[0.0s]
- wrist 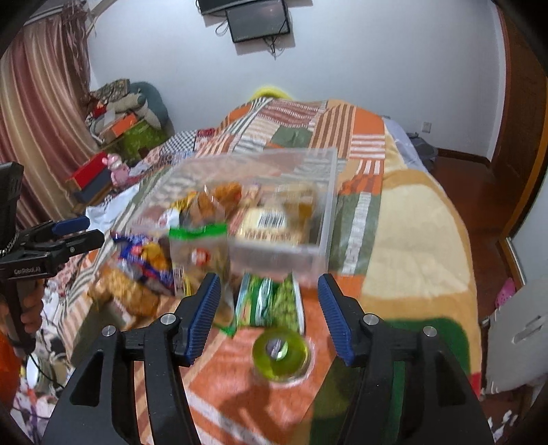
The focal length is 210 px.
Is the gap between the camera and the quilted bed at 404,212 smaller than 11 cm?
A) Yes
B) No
B
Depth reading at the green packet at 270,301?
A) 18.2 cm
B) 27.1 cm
A
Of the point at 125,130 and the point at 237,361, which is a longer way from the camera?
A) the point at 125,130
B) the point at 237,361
A
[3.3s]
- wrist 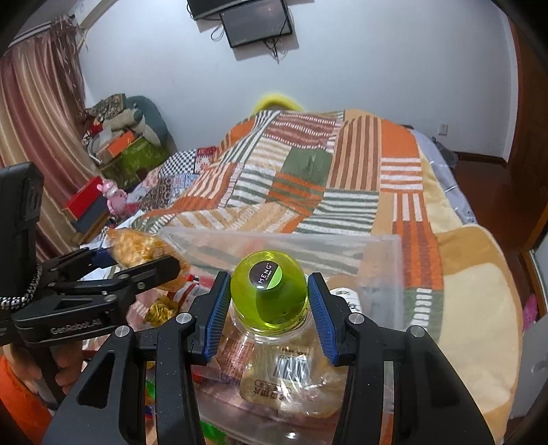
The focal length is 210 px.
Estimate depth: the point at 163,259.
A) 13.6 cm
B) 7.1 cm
A
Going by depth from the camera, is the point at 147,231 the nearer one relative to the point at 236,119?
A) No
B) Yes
B
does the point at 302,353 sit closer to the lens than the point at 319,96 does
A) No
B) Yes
B
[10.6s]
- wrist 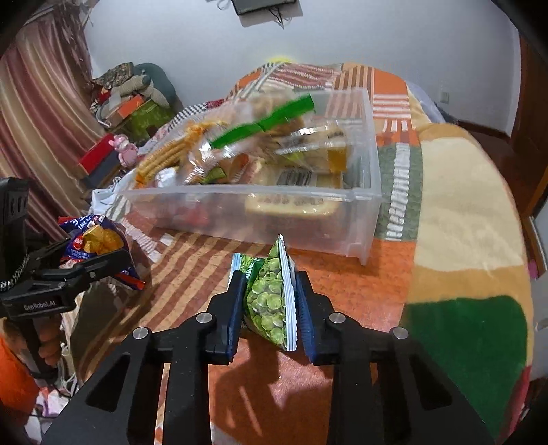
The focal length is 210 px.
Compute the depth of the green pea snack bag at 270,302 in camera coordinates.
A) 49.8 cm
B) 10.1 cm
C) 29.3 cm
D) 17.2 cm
B
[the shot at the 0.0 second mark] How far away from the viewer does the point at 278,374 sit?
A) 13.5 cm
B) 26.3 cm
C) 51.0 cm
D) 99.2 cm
A
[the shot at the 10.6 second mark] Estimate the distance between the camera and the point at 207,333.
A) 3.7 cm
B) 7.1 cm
B
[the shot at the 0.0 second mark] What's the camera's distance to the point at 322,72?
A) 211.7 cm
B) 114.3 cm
B
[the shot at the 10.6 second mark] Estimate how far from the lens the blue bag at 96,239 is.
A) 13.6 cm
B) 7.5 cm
A
